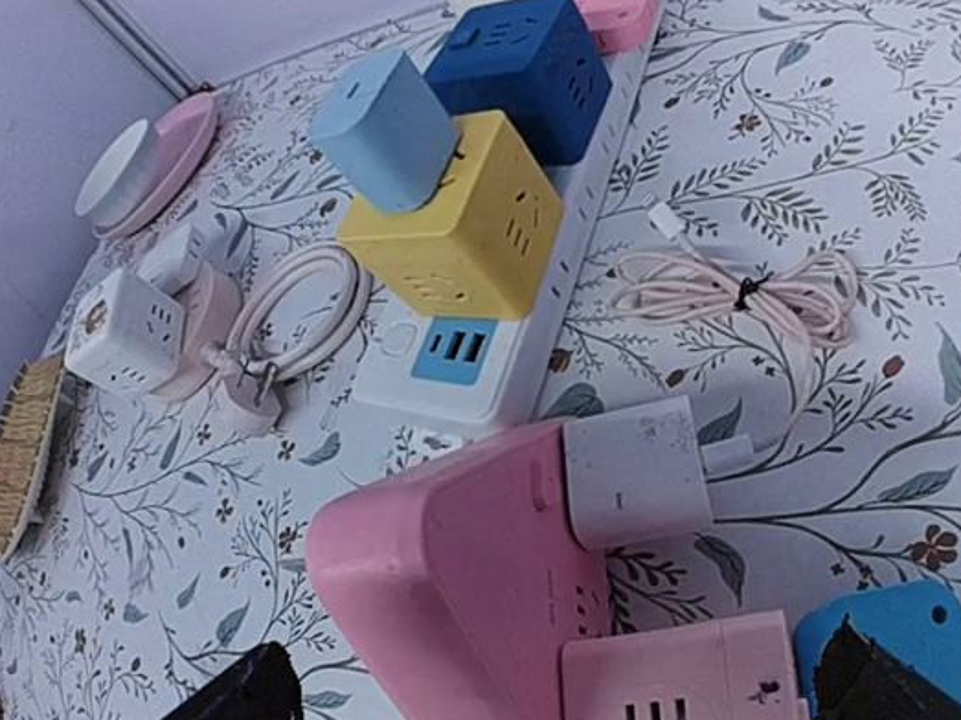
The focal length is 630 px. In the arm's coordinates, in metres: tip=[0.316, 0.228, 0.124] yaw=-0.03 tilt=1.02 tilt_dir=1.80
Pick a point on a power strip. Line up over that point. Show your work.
Power strip: at (520, 375)
Spot straight below the gripper: (693, 680)
Error right in the image: about -0.054 m
Error up in the image: about 0.117 m
Image right, in the arm's axes = (cos(yaw), sin(yaw)) = (cos(-0.03), sin(-0.03)) = (1.000, -0.030)
Image up, in the arm's axes = (-sin(yaw), cos(yaw)) = (0.030, 1.000)
Move = error right * image right + error up * image up = -0.054 * (1.000, -0.030) + 0.117 * (0.030, 1.000) = (-0.050, 0.119) m
New position = tip + move = (0.316, 0.228) + (-0.050, 0.119) = (0.266, 0.347) m
Length of the move = sqrt((-0.050)^2 + 0.119^2) = 0.129 m
Already lined up (within 0.02 m)? 0.129 >= 0.02, so no
